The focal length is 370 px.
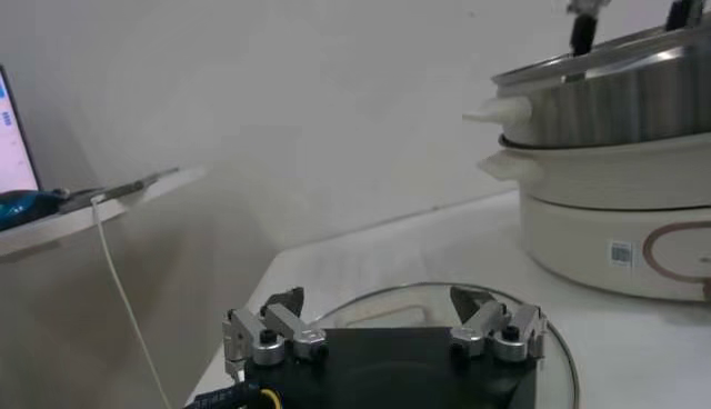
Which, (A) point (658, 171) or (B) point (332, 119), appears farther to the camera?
(B) point (332, 119)

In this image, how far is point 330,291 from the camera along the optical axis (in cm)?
50.6

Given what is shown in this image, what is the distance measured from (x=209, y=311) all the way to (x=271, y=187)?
0.318m

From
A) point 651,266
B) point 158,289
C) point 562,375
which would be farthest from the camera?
point 158,289

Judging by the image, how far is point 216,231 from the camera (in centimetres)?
74.5

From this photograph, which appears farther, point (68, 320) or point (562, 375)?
point (68, 320)

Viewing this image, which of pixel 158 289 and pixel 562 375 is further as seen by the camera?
pixel 158 289

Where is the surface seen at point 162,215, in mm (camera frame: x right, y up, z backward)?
(-392, -9, -742)

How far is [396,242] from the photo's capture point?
606 mm

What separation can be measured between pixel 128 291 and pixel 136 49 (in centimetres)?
49.7

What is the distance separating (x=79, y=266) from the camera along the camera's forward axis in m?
0.786

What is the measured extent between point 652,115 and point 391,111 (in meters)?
0.444

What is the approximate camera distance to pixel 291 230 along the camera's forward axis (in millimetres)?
736

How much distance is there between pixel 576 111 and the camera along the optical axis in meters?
0.297

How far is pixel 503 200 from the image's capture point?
64.6 cm

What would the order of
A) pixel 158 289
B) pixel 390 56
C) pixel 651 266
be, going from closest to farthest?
pixel 651 266 → pixel 390 56 → pixel 158 289

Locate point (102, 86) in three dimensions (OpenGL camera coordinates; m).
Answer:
(-0.474, 0.233, -0.680)

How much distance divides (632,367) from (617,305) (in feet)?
0.251

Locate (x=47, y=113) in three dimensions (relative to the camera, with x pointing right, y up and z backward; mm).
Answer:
(-595, 186, -701)

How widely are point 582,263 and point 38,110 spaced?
36.72 inches

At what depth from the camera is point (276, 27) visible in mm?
638

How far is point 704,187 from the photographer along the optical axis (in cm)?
26.1

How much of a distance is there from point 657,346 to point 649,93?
0.186m
